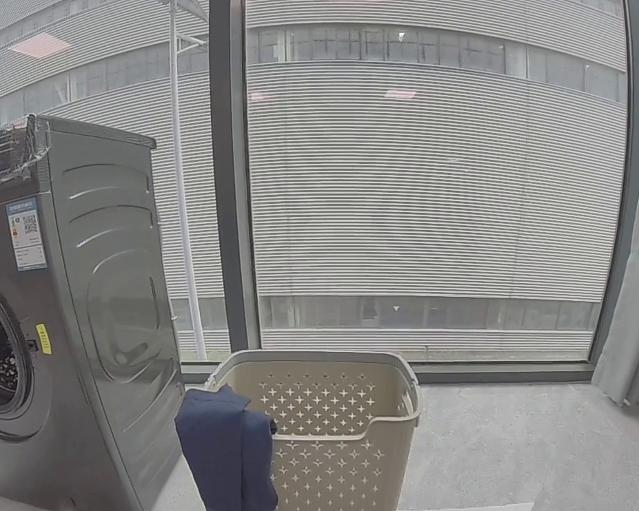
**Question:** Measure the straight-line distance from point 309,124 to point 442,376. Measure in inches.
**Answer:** Approximately 39.7 inches.

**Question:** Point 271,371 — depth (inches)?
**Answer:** Approximately 29.2 inches.

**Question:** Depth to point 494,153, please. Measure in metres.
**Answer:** Approximately 1.188 metres.

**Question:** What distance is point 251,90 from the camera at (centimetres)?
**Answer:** Approximately 117.7 centimetres.

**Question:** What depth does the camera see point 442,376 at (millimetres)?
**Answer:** Approximately 1256 millimetres.

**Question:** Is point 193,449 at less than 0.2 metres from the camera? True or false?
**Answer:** False.

